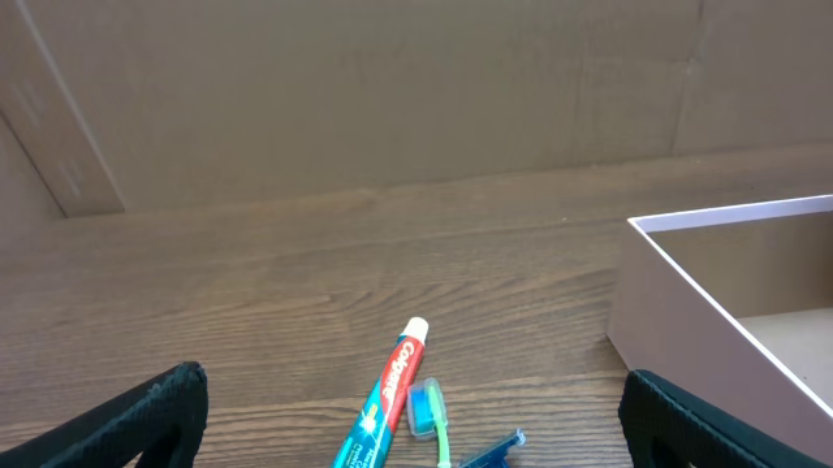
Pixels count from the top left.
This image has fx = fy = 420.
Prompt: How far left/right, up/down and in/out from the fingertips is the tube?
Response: left 2.3 centimetres / down 14.6 centimetres / forward 11.3 centimetres

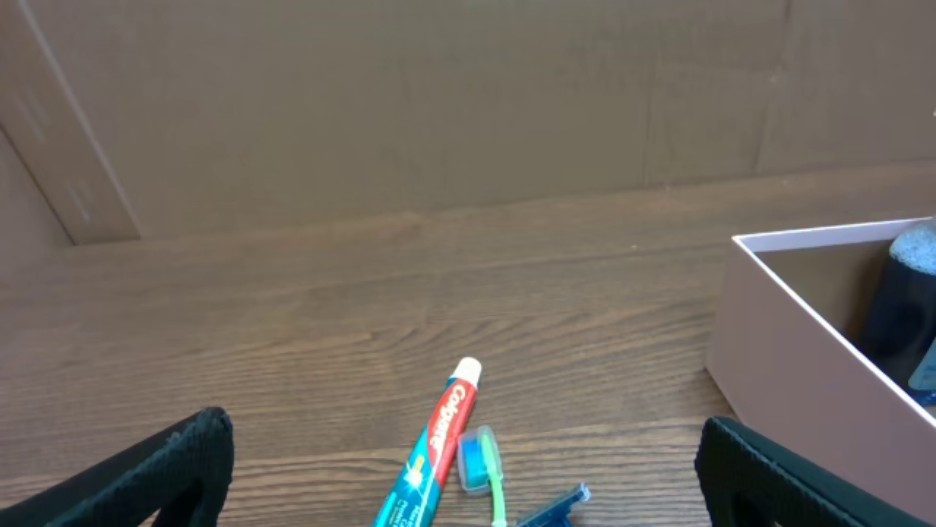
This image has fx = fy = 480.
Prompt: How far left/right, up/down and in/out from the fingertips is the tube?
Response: left 2.8 centimetres / down 14.9 centimetres / forward 9.6 centimetres

